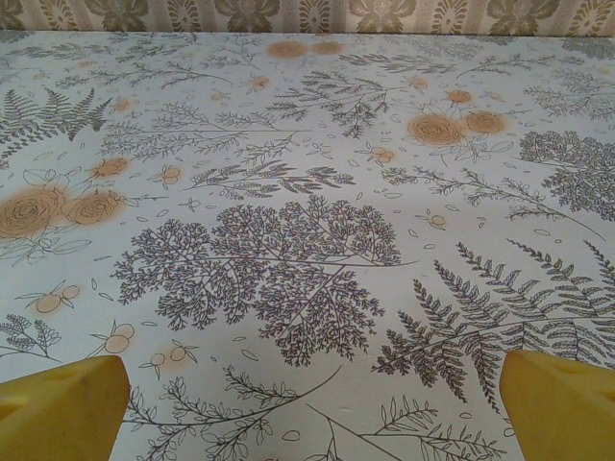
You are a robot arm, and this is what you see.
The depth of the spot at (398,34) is 40.6cm.
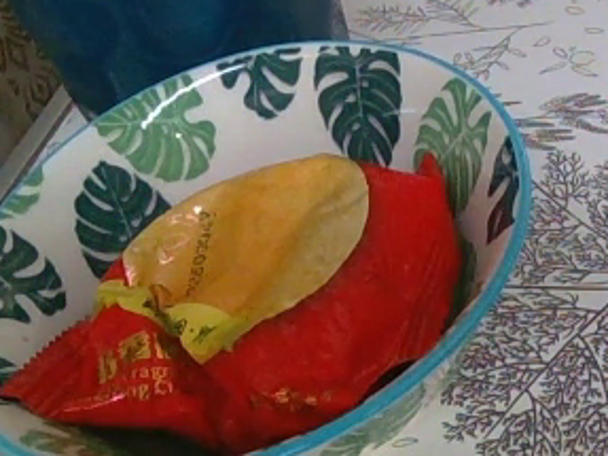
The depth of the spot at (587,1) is 28.9cm.
